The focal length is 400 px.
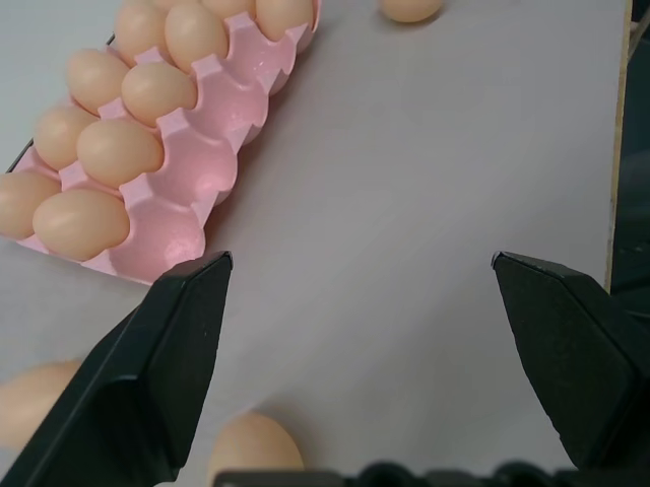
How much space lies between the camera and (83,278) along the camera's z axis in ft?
0.762

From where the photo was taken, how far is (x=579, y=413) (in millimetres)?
71

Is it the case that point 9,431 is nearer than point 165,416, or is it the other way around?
point 165,416

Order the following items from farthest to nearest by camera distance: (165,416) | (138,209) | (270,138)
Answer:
(270,138)
(138,209)
(165,416)

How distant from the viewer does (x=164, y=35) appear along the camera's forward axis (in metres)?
0.255

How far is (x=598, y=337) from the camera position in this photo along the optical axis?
6.5cm

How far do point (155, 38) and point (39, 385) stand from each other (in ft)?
0.697

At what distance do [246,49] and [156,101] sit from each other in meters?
0.072

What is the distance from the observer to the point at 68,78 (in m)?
0.243

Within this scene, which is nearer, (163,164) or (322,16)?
(163,164)

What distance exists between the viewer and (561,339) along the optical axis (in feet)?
0.248

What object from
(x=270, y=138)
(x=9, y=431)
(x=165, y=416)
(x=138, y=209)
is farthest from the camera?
(x=270, y=138)

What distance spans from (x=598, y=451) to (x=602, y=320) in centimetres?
2.2

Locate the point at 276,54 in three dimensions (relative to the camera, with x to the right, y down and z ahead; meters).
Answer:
(-0.031, -0.124, 0.257)

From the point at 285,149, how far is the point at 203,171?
52mm

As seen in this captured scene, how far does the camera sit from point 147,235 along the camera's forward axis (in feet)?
0.712

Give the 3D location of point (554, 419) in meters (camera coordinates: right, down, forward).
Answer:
(0.046, 0.035, 0.079)

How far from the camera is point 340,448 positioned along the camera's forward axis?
16.7cm

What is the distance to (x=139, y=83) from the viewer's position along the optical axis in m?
0.223

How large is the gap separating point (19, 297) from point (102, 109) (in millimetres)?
122

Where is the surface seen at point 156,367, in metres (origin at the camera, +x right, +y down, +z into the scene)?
(-0.026, 0.019, 0.060)

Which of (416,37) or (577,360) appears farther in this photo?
(416,37)
